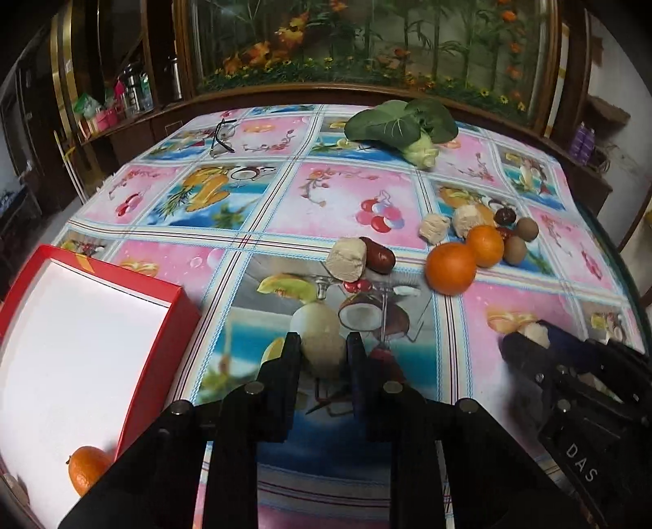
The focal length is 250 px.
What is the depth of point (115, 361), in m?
0.104
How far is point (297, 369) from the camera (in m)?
0.097
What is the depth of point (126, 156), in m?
0.990
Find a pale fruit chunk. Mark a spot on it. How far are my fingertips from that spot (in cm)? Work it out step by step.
Where the fingertips would meet: at (322, 341), depth ≈ 13.1 cm
Pale fruit chunk: at (345, 263), depth ≈ 13.8 cm
Forward = object depth - fingertip depth = 13.8 - 13.1 = 0.7 cm
Right of the fingertips ≈ 1.2 cm
Down from the fingertips ≈ -4.1 cm
Straight-line distance = √(forward² + right² + down²) = √(0.7² + 1.2² + (-4.1)²) = 4.3 cm
